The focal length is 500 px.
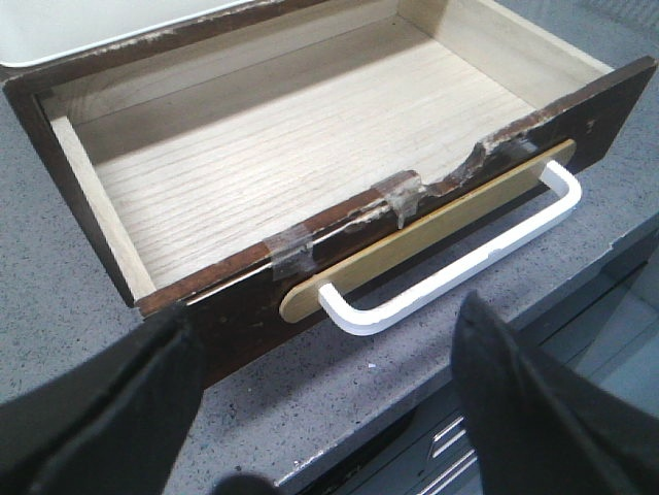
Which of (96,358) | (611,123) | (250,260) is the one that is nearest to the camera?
(96,358)

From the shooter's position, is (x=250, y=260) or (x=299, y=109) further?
(x=299, y=109)

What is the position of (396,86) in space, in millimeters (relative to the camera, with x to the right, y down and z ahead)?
(54, -112, 411)

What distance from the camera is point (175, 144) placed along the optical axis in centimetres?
36.9

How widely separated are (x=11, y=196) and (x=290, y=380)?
13.88 inches

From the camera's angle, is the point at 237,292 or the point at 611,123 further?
the point at 611,123

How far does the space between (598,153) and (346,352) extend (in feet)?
0.740

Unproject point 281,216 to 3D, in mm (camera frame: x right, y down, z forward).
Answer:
(-31, -6, 324)

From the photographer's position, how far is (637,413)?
72 millimetres

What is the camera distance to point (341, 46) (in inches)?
17.53

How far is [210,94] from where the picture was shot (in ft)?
1.323

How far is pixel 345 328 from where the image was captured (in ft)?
0.782

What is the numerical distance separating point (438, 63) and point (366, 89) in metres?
0.071

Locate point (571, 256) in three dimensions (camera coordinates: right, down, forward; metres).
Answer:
(0.206, 0.027, 0.433)

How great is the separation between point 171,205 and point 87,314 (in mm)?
148

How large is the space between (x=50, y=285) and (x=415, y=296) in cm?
34.1

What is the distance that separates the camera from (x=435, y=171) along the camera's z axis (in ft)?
1.124

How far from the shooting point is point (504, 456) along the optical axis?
0.090 meters

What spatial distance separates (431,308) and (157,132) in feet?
0.825

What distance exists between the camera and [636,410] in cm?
7.2

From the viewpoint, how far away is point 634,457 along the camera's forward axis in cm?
6.2

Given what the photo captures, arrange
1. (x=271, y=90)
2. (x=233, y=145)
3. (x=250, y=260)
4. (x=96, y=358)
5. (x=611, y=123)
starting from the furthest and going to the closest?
1. (x=271, y=90)
2. (x=233, y=145)
3. (x=611, y=123)
4. (x=250, y=260)
5. (x=96, y=358)

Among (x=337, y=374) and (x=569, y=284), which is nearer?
(x=337, y=374)
